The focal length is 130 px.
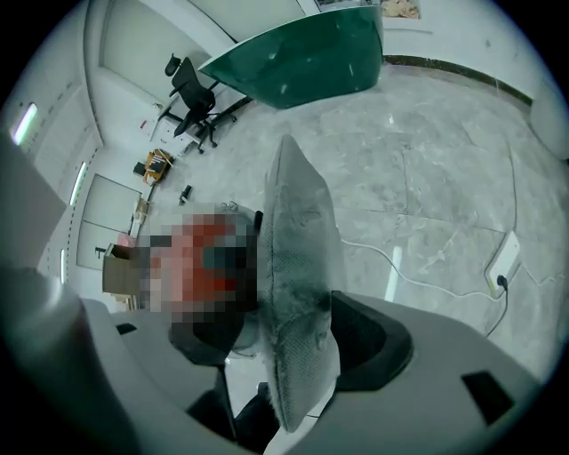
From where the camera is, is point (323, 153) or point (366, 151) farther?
point (323, 153)

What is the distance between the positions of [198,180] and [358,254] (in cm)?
157.1

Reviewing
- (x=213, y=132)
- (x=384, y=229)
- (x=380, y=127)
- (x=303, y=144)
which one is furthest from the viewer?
(x=213, y=132)

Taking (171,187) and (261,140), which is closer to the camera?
(261,140)

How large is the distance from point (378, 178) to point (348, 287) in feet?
1.38

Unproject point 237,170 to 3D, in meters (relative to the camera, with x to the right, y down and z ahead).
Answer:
(-0.341, -0.428, 0.903)

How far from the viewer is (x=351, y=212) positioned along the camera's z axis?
46.3 cm

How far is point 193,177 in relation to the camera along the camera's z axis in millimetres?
1405

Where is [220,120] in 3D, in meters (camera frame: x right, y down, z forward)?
(-0.833, -1.402, 1.354)

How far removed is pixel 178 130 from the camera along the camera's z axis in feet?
3.56

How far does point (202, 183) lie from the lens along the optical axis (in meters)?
1.19

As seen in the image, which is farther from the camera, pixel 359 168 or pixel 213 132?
pixel 213 132

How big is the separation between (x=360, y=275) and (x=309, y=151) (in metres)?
0.61

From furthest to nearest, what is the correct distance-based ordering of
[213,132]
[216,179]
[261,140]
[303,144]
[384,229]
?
1. [213,132]
2. [216,179]
3. [261,140]
4. [303,144]
5. [384,229]

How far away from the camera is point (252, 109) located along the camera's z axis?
1145 millimetres

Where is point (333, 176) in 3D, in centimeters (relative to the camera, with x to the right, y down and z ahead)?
(21.0, -22.4, 53.2)

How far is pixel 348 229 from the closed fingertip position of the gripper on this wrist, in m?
0.42

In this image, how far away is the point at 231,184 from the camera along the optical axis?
2.928ft

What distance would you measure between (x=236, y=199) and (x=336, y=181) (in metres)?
0.60

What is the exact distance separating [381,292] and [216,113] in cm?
244.1

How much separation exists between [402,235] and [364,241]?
133 millimetres

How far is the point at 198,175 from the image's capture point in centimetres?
131.5

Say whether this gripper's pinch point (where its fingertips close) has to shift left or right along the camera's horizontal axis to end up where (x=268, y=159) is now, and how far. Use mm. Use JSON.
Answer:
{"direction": "left", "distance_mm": 89}

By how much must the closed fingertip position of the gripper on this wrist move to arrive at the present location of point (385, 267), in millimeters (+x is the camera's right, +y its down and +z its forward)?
(332, 70, 259)

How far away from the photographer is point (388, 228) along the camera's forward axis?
38.8 centimetres

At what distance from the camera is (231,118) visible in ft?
4.17

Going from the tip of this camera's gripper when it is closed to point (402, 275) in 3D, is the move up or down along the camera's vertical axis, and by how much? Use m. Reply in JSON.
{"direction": "down", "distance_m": 0.096}
